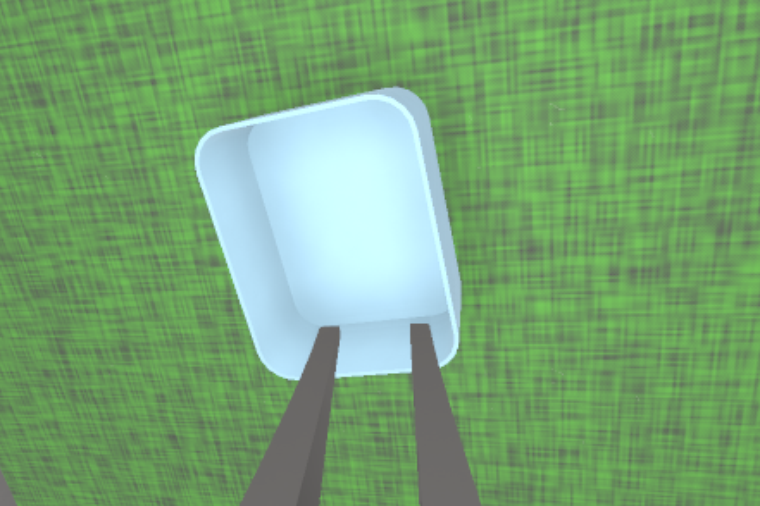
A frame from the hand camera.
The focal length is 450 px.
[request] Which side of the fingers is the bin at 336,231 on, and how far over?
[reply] 3.0 centimeters to the left
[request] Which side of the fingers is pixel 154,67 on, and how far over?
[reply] 14.3 centimeters to the left
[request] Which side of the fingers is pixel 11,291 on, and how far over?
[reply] 29.9 centimeters to the left
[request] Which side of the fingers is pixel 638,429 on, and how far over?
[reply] 17.2 centimeters to the right
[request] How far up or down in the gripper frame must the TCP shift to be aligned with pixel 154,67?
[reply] 7.7 centimeters up
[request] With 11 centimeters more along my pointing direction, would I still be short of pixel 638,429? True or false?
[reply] false
